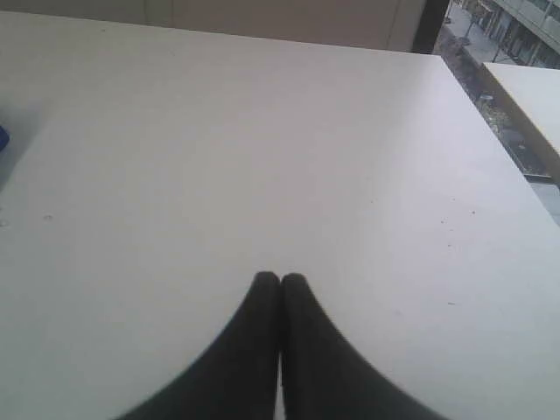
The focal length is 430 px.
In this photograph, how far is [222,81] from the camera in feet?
1.805

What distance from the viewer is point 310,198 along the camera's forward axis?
38.6cm

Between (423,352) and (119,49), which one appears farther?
(119,49)

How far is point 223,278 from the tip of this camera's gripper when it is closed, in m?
0.194

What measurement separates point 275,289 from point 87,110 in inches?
17.00

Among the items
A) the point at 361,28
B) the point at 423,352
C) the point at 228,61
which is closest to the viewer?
the point at 423,352

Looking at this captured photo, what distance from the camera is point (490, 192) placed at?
416mm

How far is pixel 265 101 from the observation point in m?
0.519

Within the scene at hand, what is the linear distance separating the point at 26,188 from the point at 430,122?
0.426 m

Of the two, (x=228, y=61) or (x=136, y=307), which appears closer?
(x=136, y=307)

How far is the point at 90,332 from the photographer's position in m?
0.267

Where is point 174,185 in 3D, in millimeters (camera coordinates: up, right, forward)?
(4, -93, 383)

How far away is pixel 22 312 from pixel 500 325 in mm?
314

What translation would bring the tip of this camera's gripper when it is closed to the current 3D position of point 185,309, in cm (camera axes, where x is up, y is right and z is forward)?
(-4.7, -6.1, 16.5)

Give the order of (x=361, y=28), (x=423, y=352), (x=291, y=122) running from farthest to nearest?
(x=361, y=28), (x=291, y=122), (x=423, y=352)

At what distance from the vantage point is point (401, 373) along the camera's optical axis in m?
0.264

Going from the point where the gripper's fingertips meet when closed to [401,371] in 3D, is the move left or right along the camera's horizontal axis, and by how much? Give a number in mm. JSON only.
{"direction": "right", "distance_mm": 75}

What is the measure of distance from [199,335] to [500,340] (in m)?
0.198

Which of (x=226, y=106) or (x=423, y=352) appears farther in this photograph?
(x=226, y=106)

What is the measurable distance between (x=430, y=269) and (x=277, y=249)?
11.8cm

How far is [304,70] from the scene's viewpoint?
60.2 cm

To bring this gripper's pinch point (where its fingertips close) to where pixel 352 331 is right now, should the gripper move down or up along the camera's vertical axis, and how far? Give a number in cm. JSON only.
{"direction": "down", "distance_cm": 6.1}

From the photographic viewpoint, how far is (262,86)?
1.809ft

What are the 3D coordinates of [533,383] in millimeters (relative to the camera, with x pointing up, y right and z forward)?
(-119, 156, 267)

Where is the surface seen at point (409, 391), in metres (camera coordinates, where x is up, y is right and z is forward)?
(-0.118, 0.077, 0.255)

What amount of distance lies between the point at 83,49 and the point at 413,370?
0.562 m

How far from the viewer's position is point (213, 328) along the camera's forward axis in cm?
27.6
